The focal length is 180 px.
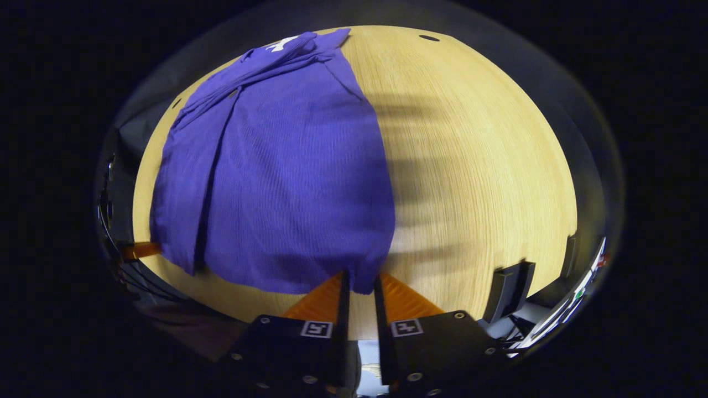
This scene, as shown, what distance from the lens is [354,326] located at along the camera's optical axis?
0.127 m

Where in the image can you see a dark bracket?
[511,284]

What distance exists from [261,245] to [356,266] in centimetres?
8.3

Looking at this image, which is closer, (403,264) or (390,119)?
(403,264)

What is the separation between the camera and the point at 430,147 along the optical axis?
0.145 meters

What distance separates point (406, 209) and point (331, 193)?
6.2 cm

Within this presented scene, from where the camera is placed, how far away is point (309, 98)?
156mm

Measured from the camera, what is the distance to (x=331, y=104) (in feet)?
0.498

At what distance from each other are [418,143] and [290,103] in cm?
14.4

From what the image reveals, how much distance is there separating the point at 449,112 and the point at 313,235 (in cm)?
19.8

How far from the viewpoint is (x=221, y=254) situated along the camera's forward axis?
13.5cm

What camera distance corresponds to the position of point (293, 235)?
0.133 metres

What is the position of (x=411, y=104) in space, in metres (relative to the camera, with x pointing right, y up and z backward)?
(0.061, 0.121, -0.157)

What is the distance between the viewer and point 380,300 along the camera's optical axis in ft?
0.316

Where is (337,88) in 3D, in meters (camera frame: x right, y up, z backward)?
(-0.020, 0.145, -0.157)

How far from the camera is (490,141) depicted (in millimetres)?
142
